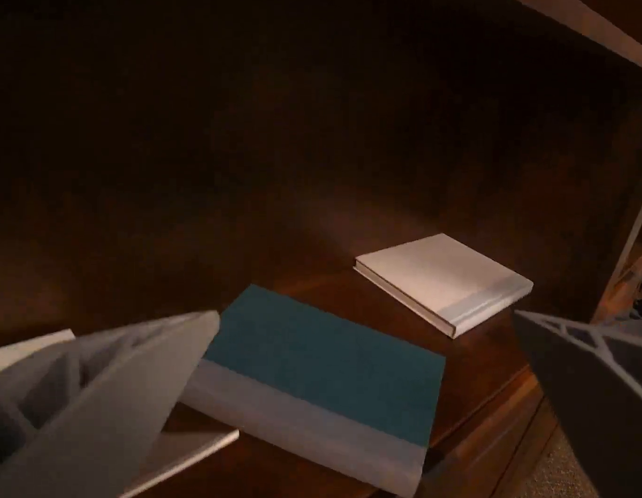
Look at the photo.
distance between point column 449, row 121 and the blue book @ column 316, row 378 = 47 cm
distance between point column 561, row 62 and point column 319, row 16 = 40 cm
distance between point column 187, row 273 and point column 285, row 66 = 25 cm
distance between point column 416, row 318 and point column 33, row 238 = 46 cm
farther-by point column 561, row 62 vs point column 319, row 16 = 16 cm
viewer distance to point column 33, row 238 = 39 cm
